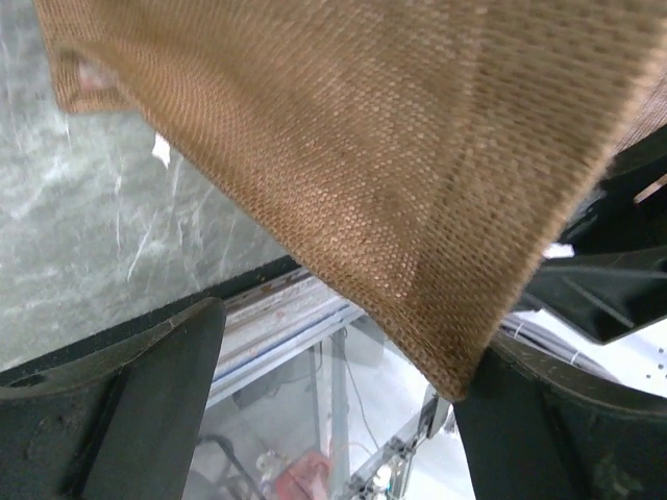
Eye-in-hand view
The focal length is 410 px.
1. How far into the scene is point (x=73, y=418), counting from the camera?
Options: 3.3 cm | 6.8 cm
6.8 cm
2. Find the depth of point (x=32, y=166).
Options: 41.1 cm | 21.4 cm | 78.7 cm
21.4 cm
3. Does the camera see point (x=565, y=168) at a greater distance than point (x=424, y=461)?
Options: Yes | No
No
4. how about point (x=577, y=64), is it farther than 5 cm from the camera
Options: Yes | No
Yes
5. From the camera, how far is point (x=397, y=210)?
Options: 31.4 cm | 17.8 cm | 55.4 cm | 10.1 cm
10.1 cm
6. Please give distance of point (x=424, y=461) from point (x=32, y=166).
Options: 148.2 cm | 87.5 cm
87.5 cm
7. i need the depth for point (x=489, y=125)
Options: 7.8 cm | 5.4 cm
7.8 cm
8. Determine the distance from point (x=73, y=418) to point (x=577, y=64).
Options: 5.5 cm | 10.1 cm | 18.8 cm | 34.8 cm
10.1 cm
